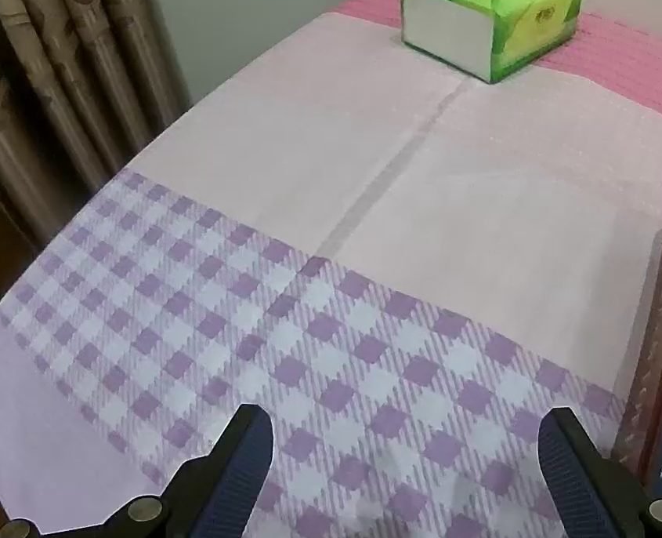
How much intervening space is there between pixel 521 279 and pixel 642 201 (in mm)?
106

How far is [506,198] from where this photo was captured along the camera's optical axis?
0.25 m

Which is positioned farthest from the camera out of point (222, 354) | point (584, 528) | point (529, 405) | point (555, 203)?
point (555, 203)

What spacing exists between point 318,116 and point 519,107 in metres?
0.14

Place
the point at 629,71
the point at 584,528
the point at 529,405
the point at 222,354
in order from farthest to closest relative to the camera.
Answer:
the point at 629,71 > the point at 222,354 > the point at 529,405 > the point at 584,528

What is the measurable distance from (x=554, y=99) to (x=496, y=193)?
4.57 inches

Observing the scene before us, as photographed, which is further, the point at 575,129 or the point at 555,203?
the point at 575,129

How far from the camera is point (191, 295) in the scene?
243 mm

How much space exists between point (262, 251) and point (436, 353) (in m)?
0.11

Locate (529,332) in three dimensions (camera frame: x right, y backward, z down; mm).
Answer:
(89, -203, 29)

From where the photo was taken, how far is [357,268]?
237mm

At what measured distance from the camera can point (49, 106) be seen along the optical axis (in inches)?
27.30

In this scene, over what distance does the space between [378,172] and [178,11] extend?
2.348 ft

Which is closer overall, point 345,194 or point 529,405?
point 529,405

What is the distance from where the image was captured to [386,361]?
20.5 centimetres

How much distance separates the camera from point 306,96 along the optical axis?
33.5 centimetres

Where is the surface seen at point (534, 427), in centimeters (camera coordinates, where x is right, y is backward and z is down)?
(8.3, -17.9, 6.6)

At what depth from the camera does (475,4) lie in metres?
0.29

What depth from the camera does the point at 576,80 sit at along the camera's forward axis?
0.32 meters

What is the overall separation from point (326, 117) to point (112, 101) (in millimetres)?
681

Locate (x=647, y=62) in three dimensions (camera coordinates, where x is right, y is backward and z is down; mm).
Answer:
(273, -332, -190)

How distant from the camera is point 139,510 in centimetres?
7.4

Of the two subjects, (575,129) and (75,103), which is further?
(75,103)
